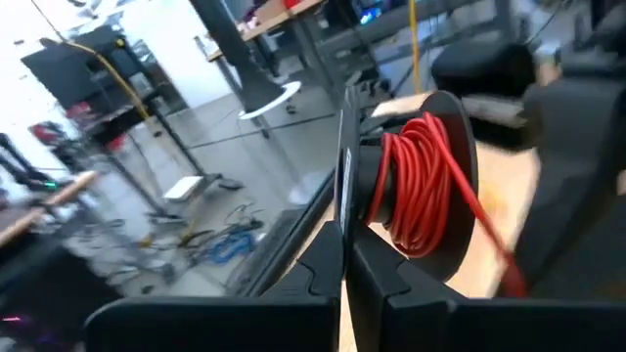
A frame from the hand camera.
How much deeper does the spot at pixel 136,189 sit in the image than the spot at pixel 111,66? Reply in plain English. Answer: Estimated 0.45 meters.
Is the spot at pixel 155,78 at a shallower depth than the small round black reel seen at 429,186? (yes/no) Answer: No.
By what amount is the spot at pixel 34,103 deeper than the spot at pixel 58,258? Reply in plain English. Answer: Approximately 1.27 meters.
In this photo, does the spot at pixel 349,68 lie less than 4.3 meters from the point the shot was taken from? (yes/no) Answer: Yes.
